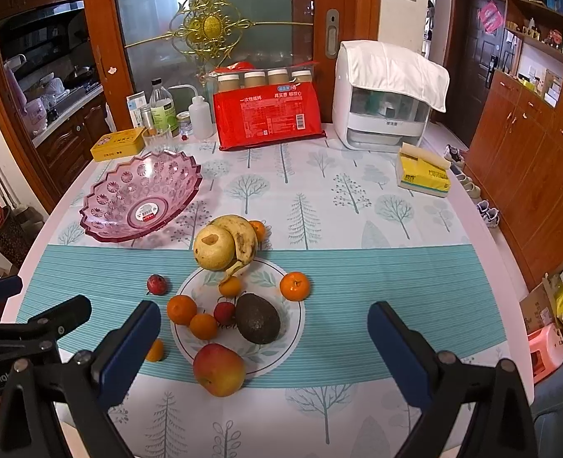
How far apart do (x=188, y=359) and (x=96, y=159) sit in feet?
2.325

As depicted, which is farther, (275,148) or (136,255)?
(275,148)

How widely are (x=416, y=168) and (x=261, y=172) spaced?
37.2 centimetres

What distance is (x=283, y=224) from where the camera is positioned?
47.9 cm

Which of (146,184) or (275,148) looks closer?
(146,184)

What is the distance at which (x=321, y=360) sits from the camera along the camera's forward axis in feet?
1.038

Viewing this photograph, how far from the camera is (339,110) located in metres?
0.628

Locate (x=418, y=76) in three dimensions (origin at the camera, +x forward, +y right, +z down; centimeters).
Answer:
(47.3, 34.1, -36.7)

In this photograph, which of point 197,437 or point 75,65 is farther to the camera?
point 75,65

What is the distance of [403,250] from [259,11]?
2.394 ft

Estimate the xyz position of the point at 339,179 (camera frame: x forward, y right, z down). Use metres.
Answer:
(0.574, 0.137, -0.115)

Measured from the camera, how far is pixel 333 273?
41.1 centimetres

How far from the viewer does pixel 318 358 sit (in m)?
0.319

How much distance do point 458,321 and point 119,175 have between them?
2.507 feet

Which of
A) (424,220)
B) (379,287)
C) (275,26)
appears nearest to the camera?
(379,287)

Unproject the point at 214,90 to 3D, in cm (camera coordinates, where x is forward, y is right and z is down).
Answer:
(56.4, -16.5, -35.5)

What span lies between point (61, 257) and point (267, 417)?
1.714ft

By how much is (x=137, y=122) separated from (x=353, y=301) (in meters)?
0.830

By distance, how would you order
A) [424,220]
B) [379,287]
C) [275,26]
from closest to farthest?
1. [379,287]
2. [424,220]
3. [275,26]

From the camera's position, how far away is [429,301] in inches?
14.60

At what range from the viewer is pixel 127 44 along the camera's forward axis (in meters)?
0.544

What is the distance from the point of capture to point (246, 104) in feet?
1.898

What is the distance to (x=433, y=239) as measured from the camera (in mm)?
459
